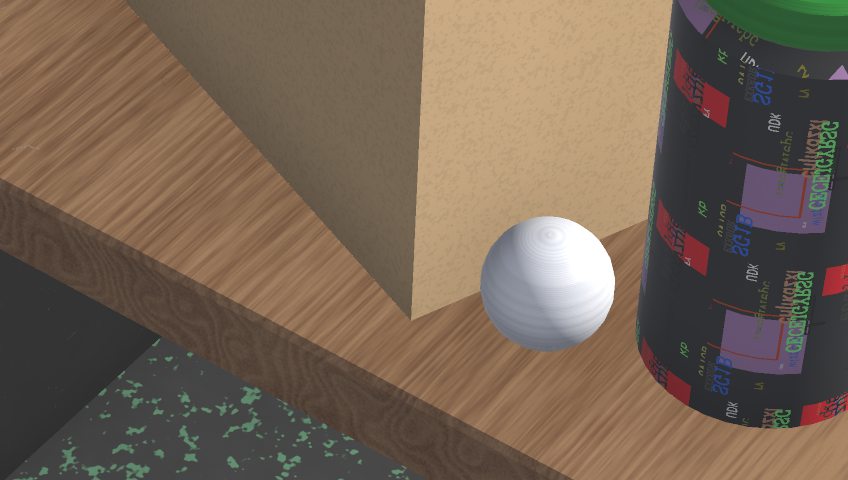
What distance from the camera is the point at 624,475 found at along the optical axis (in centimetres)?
85.0

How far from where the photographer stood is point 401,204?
2.848ft

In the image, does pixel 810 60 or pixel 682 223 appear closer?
pixel 810 60

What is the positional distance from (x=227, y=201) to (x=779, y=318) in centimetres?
18.4

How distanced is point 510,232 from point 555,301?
2.6cm

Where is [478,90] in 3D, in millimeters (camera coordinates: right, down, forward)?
(15, -40, 845)

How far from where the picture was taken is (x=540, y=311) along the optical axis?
859mm

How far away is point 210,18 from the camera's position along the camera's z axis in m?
0.937

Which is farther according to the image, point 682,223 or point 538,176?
point 538,176

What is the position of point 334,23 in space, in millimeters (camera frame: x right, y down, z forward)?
(-25, -60, 863)

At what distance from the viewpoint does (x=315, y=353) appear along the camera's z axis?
0.882 metres

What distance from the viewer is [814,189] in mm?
796

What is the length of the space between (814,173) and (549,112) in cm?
10.1

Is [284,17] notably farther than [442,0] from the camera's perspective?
Yes

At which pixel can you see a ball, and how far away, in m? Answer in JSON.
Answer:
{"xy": [547, 283], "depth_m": 0.857}

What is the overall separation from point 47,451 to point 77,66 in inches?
37.79

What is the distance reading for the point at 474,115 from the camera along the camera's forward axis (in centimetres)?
85.0

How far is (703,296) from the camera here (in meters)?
0.832
